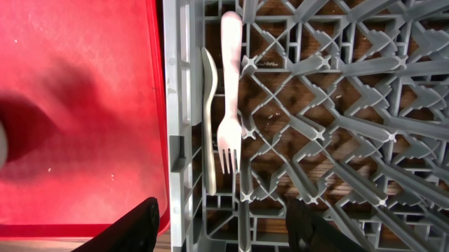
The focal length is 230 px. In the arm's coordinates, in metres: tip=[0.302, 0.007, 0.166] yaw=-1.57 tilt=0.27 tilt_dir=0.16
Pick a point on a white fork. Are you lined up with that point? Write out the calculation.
White fork: at (229, 128)
Going straight down, the gripper lands at: (229, 139)
Gap right in the image: about 0.001 m
Gap up in the image: about 0.011 m
Image right, in the arm's axes = (cos(yaw), sin(yaw)) = (cos(-1.57), sin(-1.57)) = (0.001, -1.000)
Image up, in the arm's axes = (-sin(yaw), cos(yaw)) = (1.000, 0.001)
Move = gap right * image right + gap up * image up = 0.001 * (0.001, -1.000) + 0.011 * (1.000, 0.001) = (0.011, -0.001) m
New position = tip + move = (0.302, 0.007) + (0.011, -0.001) = (0.313, 0.006) m
Distance to move = sqrt(0.011^2 + (-0.001)^2) = 0.011 m
Lined up (within 0.02 m)? 0.011 < 0.02, so yes
